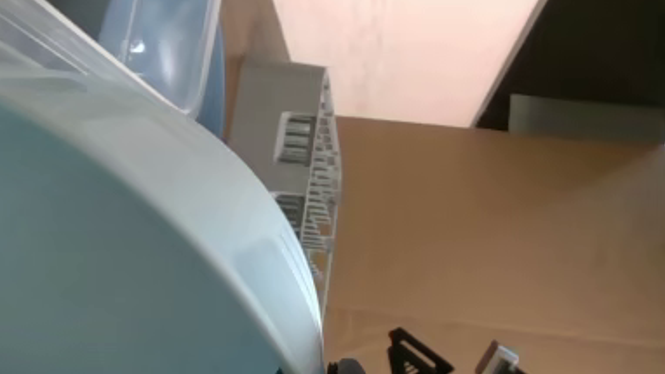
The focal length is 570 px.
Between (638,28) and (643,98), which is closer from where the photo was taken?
(638,28)

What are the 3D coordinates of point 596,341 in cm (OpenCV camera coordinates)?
(50.8, 30.0, 110.3)

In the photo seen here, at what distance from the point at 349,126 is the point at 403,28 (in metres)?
0.423

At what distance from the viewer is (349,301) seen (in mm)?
1164

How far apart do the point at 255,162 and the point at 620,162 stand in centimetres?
86.3

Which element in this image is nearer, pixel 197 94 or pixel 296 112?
pixel 197 94

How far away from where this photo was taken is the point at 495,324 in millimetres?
1128

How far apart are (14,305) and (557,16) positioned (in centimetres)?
80.5

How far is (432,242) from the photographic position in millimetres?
1175

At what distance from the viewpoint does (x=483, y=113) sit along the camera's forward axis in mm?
1153

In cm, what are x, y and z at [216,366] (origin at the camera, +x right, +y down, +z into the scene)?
(-2.6, 4.0, 12.6)

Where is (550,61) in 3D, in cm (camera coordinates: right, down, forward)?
(35.3, -20.3, 92.6)

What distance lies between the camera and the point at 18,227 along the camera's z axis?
118 mm

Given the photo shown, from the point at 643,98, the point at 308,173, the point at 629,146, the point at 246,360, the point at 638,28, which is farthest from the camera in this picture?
the point at 629,146

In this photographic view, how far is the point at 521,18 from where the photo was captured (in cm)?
78.7

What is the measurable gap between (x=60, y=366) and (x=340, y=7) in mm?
740

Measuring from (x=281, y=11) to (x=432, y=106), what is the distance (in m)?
0.424

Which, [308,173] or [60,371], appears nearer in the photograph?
[60,371]

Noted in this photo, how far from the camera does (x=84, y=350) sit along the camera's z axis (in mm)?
132

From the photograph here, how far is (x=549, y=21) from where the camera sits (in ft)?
2.625

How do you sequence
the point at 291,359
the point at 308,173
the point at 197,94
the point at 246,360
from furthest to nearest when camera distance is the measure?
the point at 308,173 > the point at 197,94 > the point at 246,360 > the point at 291,359

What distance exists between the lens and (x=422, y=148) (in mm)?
1225

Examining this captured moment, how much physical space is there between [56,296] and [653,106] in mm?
1281
